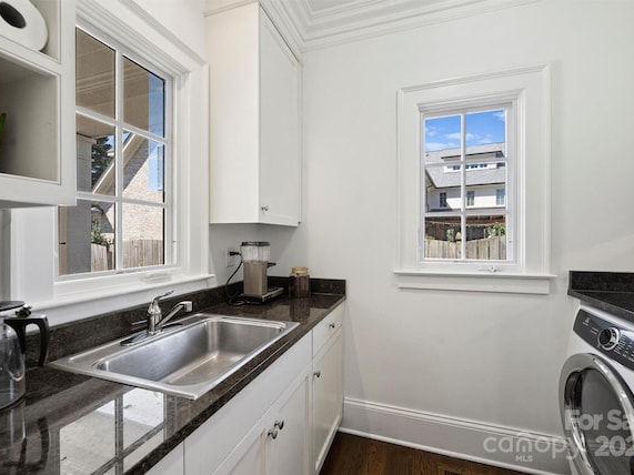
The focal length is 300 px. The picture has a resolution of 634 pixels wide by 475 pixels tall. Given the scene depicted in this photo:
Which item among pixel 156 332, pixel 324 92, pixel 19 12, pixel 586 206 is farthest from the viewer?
pixel 324 92

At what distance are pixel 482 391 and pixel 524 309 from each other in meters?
0.54

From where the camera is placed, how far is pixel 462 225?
183 cm

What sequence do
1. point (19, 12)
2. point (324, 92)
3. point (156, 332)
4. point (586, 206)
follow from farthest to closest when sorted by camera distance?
point (324, 92) → point (586, 206) → point (156, 332) → point (19, 12)

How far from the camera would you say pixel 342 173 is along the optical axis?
1.97 m

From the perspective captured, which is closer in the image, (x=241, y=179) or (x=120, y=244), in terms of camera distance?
(x=120, y=244)

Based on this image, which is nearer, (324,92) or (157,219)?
(157,219)

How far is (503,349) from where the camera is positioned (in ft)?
5.43

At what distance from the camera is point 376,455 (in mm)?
1728

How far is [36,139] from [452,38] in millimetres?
2039

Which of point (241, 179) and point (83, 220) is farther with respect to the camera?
point (241, 179)

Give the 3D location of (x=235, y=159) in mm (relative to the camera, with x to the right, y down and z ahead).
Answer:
(-438, -425, 1616)

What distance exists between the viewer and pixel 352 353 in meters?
1.95

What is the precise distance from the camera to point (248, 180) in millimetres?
1589

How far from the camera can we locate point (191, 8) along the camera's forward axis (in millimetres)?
1551

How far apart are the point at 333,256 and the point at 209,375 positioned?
3.38 feet

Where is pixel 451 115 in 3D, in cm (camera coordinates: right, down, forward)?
(85, -77, 184)

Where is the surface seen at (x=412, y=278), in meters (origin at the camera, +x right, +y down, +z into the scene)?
(0.59, 0.25, 1.81)

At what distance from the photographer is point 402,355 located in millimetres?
1841

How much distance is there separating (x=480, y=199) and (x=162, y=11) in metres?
1.94

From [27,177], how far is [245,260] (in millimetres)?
1147

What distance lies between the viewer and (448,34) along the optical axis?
175cm

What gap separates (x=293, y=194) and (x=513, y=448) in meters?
1.96
